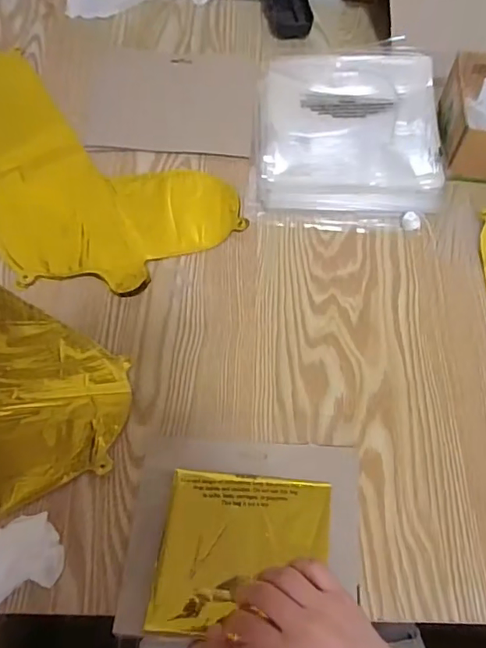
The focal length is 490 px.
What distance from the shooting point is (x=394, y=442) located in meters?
0.444

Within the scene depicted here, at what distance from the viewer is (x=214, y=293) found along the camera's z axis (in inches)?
20.62

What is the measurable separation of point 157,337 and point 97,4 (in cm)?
51.8

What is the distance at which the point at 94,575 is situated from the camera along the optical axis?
38.8cm

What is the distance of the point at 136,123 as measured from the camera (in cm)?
64.2

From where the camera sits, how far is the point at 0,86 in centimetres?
67.3

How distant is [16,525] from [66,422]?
98mm

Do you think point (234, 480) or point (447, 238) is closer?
point (234, 480)

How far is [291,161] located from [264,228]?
9.9 centimetres

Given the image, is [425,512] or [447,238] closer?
[425,512]

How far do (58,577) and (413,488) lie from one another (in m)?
0.316

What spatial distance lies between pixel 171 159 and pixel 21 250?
0.666 feet

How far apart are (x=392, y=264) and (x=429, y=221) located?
74mm

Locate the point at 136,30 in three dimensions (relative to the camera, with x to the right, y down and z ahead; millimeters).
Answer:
(-141, -391, 727)

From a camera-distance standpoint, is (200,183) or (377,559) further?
(200,183)

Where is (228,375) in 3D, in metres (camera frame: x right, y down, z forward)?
(-0.014, 0.052, 0.479)

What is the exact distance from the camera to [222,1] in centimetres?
76.4

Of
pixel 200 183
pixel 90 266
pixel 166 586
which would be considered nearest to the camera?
pixel 166 586

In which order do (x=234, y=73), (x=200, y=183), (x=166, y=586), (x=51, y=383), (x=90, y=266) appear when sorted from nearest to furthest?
(x=166, y=586), (x=51, y=383), (x=90, y=266), (x=200, y=183), (x=234, y=73)

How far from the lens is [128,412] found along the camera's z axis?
0.456m

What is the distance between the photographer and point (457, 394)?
469 mm

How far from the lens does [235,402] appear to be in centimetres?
46.5

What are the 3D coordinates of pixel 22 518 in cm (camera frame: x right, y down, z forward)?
(-18.8, 16.7, 40.8)
